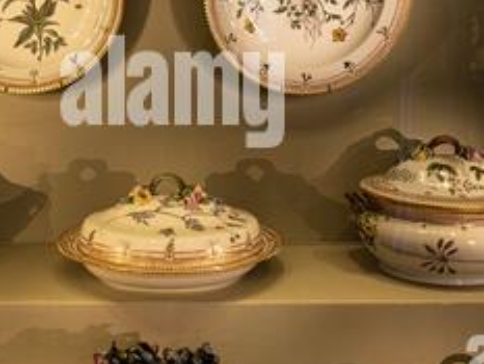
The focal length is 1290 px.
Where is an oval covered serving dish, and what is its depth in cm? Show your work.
Position in the image: (169, 242)
Edges: (59, 242), (279, 240)
Apparent size = sqrt((279 - 59)^2 + (242 - 240)^2) = 220 px
True size: about 32.9 cm
Depth = focal length * true size / apparent size = 1290 * 32.9 / 220 = 192.9 cm
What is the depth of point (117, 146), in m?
2.24
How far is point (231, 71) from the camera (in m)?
2.22
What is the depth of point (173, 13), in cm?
221.5
